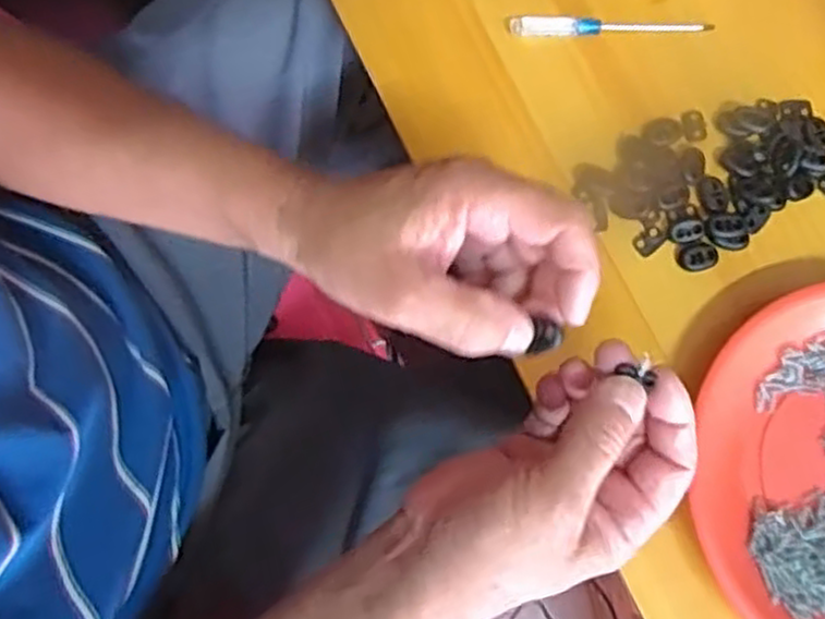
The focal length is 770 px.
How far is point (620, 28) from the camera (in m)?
0.455
